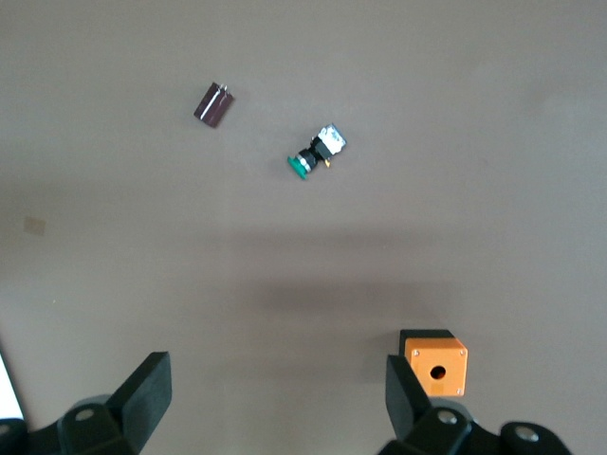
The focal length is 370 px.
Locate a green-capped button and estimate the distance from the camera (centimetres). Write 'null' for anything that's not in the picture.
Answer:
(x=316, y=152), 49.4 cm
